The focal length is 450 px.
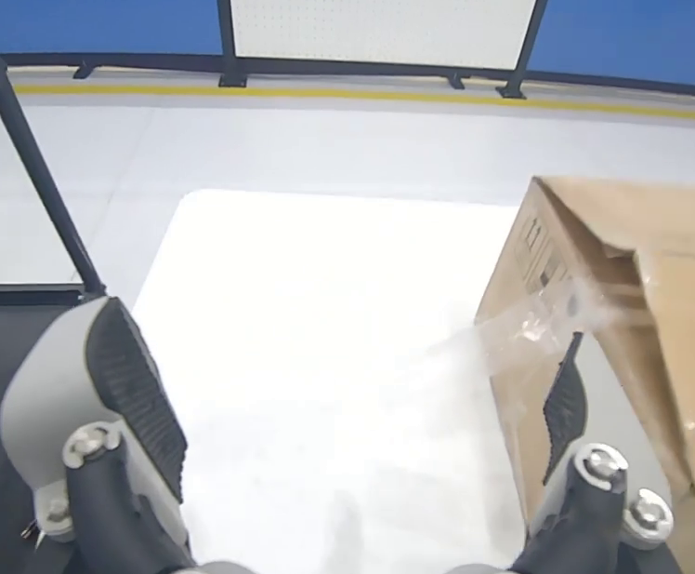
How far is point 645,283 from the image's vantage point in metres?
0.22

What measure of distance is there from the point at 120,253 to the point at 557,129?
2020mm

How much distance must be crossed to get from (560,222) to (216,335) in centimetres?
29.6

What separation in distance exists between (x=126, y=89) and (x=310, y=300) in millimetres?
2116

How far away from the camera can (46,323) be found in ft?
2.10

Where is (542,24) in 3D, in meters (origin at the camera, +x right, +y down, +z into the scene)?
(0.939, -1.270, 2.169)

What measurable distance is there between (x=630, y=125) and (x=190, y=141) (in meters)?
2.16

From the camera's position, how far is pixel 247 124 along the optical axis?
194.2 centimetres

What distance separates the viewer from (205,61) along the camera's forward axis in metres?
2.17

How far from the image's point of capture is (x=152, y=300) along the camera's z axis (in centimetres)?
42.8

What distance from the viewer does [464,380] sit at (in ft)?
1.29

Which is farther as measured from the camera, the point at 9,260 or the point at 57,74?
the point at 57,74

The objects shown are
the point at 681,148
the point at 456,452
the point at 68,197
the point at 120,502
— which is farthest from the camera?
the point at 681,148

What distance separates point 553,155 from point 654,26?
96.6 centimetres

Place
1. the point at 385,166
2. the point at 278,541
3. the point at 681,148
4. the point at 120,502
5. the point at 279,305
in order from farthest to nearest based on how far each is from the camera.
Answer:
the point at 681,148 > the point at 385,166 > the point at 279,305 > the point at 278,541 > the point at 120,502

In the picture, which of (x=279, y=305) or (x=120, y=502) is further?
(x=279, y=305)

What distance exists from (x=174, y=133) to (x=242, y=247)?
1.58 meters

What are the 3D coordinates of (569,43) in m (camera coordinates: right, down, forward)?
(1.103, -1.217, 2.233)

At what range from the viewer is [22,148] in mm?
512

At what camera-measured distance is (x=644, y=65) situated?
2.32 meters

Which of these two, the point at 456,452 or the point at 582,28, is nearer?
the point at 456,452

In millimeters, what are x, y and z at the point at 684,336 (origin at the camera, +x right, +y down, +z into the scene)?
(163, 24, 209)

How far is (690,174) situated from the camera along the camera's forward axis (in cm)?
199.1
